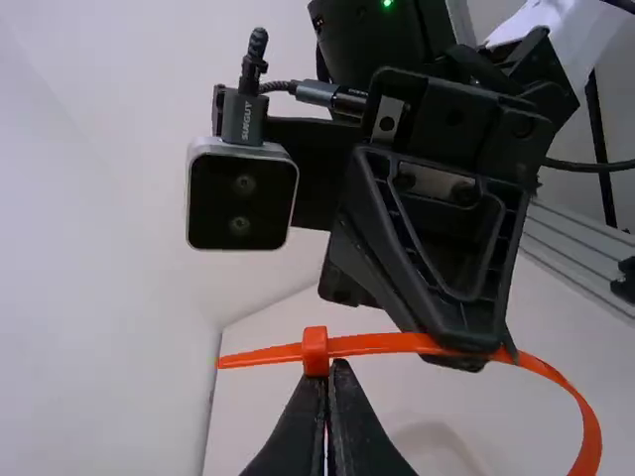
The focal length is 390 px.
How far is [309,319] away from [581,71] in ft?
2.33

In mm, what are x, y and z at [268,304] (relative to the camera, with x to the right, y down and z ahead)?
(-148, 162, 996)

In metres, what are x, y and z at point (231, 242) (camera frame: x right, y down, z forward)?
(-0.039, 0.000, 0.159)

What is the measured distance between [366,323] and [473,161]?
25.63 inches

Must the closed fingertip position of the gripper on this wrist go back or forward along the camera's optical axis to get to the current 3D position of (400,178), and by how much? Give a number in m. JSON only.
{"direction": "forward", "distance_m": 0.043}

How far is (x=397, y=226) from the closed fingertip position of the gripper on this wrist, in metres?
0.05

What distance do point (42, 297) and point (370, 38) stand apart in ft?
1.77

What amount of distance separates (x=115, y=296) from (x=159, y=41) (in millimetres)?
493

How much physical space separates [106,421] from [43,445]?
0.317 feet

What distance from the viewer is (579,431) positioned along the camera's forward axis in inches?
17.11

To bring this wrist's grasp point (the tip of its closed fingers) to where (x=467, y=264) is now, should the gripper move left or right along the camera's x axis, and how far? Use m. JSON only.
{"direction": "right", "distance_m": 0.050}

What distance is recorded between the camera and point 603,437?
42.0 cm

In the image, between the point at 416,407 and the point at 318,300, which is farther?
the point at 318,300

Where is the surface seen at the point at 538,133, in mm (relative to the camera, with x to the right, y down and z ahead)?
(73, -38, 133)

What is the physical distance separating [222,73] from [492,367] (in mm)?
728

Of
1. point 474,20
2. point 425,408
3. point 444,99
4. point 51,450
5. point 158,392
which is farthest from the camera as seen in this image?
point 474,20

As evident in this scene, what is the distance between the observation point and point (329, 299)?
172 mm

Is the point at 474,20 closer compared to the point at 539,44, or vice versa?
the point at 539,44

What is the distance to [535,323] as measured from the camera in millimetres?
589

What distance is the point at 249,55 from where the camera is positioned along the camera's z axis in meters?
0.14

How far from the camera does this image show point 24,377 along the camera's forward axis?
0.44 meters

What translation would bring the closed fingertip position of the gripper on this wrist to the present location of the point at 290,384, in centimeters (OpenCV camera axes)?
(-6.6, 22.7, 61.5)

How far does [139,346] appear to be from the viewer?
2.150 ft

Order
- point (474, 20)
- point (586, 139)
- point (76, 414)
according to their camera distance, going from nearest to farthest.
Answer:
point (76, 414) → point (474, 20) → point (586, 139)

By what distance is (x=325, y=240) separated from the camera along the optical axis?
0.95 metres

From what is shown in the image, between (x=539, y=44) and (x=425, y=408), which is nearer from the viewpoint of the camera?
(x=539, y=44)

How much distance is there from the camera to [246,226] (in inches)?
6.19
